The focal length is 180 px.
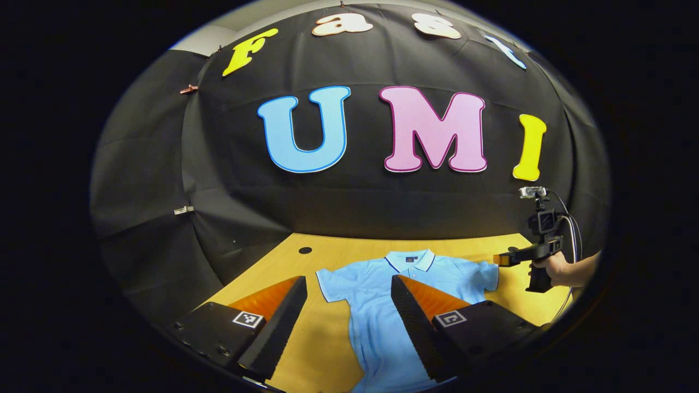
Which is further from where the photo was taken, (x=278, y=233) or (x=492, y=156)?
(x=278, y=233)

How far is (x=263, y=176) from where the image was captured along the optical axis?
0.605m

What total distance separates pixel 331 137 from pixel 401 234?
1.525 ft

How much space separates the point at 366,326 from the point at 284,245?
0.482m

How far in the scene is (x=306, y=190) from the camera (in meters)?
0.610

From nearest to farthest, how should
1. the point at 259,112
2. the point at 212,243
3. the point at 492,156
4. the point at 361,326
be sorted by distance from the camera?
1. the point at 361,326
2. the point at 492,156
3. the point at 259,112
4. the point at 212,243

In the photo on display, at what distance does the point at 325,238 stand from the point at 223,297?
1.573 feet

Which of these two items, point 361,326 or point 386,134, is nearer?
point 361,326

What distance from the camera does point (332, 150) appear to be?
0.514m

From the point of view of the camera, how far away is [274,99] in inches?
18.31

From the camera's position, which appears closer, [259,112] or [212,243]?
[259,112]

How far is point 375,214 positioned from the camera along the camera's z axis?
611 millimetres

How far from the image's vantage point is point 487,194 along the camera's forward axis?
473 millimetres

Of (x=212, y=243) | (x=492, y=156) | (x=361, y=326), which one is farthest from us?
(x=212, y=243)

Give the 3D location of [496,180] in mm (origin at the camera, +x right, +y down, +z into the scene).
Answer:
(519, -81, 442)

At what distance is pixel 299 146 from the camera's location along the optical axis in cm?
52.6

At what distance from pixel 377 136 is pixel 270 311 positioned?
0.513 metres

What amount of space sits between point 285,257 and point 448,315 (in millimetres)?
599

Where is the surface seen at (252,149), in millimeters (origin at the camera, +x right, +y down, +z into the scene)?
(-358, -220, 559)

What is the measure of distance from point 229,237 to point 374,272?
64.7 centimetres

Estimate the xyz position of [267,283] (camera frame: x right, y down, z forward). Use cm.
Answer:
(-23.7, 27.9, 42.7)

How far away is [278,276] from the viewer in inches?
18.31

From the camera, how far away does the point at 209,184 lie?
58.2 cm
